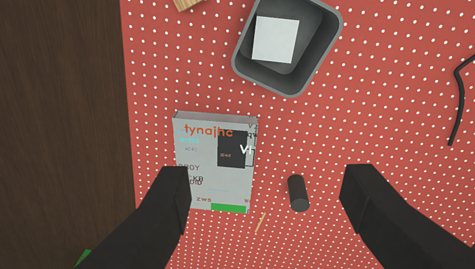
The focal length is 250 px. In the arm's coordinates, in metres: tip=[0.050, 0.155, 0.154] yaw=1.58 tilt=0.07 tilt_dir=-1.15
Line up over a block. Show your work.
Block: at (274, 37)
Spot straight below the gripper: (261, 52)
Offset right in the picture ≈ 0.013 m
Offset up in the picture ≈ 0.026 m
Picture right, in the arm's axes = (cos(yaw), sin(yaw)) = (cos(1.58), sin(1.58)) = (-0.009, 1.000)
Picture up, in the arm's axes = (-sin(yaw), cos(yaw)) = (-1.000, -0.009)
Move = offset right × picture right + offset up × picture up = 0.013 × (-0.009, 1.000) + 0.026 × (-1.000, -0.009) = (-0.026, 0.013) m
New position = tip + move = (0.050, 0.155) + (-0.026, 0.013) = (0.024, 0.168) m
Length of the move = √((-0.026)² + 0.013²) = 0.029 m
Lined up before the move (within 0.02 m)? 0.029 ≥ 0.02, so no
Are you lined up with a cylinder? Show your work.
Cylinder: at (298, 193)
Spot straight below the gripper: (261, 52)
Offset right in the picture ≈ 0.060 m
Offset up in the picture ≈ -0.202 m
Picture right, in the arm's axes = (cos(yaw), sin(yaw)) = (cos(1.58), sin(1.58)) = (-0.009, 1.000)
Picture up, in the arm's axes = (-sin(yaw), cos(yaw)) = (-1.000, -0.009)
Move = offset right × picture right + offset up × picture up = 0.060 × (-0.009, 1.000) + (-0.202) × (-1.000, -0.009) = (0.201, 0.062) m
New position = tip + move = (0.050, 0.155) + (0.201, 0.062) = (0.251, 0.217) m
Length of the move = √(0.201² + 0.062²) = 0.210 m
Lined up (within 0.02 m)? 0.210 ≥ 0.02, so no
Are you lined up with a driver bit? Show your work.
Driver bit: at (260, 222)
Spot straight below the gripper: (261, 52)
Offset right in the picture ≈ 0.005 m
Offset up in the picture ≈ -0.320 m
Picture right, in the arm's axes = (cos(yaw), sin(yaw)) = (cos(1.58), sin(1.58)) = (-0.009, 1.000)
Picture up, in the arm's axes = (-sin(yaw), cos(yaw)) = (-1.000, -0.009)
Move = offset right × picture right + offset up × picture up = 0.005 × (-0.009, 1.000) + (-0.320) × (-1.000, -0.009) = (0.320, 0.008) m
New position = tip + move = (0.050, 0.155) + (0.320, 0.008) = (0.370, 0.163) m
Length of the move = √(0.320² + 0.008²) = 0.320 m
Lined up (within 0.02 m)? 0.320 ≥ 0.02, so no
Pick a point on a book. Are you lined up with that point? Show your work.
Book: at (217, 158)
Spot straight below the gripper: (261, 52)
Offset right in the picture ≈ -0.065 m
Offset up in the picture ≈ -0.153 m
Picture right, in the arm's axes = (cos(yaw), sin(yaw)) = (cos(1.58), sin(1.58)) = (-0.009, 1.000)
Picture up, in the arm's axes = (-sin(yaw), cos(yaw)) = (-1.000, -0.009)
Move = offset right × picture right + offset up × picture up = -0.065 × (-0.009, 1.000) + (-0.153) × (-1.000, -0.009) = (0.154, -0.064) m
New position = tip + move = (0.050, 0.155) + (0.154, -0.064) = (0.204, 0.091) m
Length of the move = √(0.154² + (-0.064)²) = 0.167 m
Lined up (within 0.02 m)? 0.167 ≥ 0.02, so no
